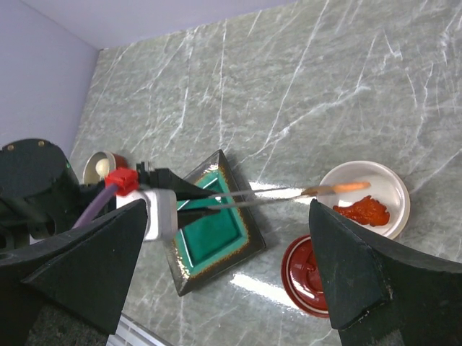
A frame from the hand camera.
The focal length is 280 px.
Quick one: lateral offset from the jaws to the red round lid (centimetres)? No need to be exact. Count right as positive. 10
Quick one: lateral offset from the jaws to the green square dish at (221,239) (centimetres)? No need to be exact. Use signs: + is right. -2
